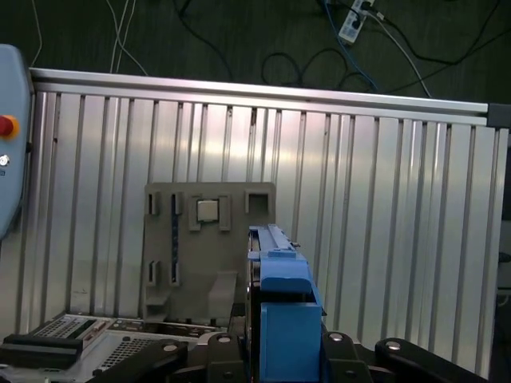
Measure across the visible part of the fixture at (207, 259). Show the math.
Physical size ≈ 22.5 cm
Endpoints: (205, 322), (210, 183)
Size in pixels = sqrt((210 - 205)^2 + (322 - 183)^2) = 139 px
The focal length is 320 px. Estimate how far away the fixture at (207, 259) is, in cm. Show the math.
Depth = focal length * physical size / size in pixels = 320 * 22.5 / 139 = 51.8 cm
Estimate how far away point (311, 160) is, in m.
0.515
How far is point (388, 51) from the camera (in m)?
1.356
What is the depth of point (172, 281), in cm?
48.6
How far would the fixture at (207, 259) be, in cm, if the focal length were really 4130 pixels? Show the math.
Depth = focal length * physical size / size in pixels = 4130 * 22.5 / 139 = 668.5 cm
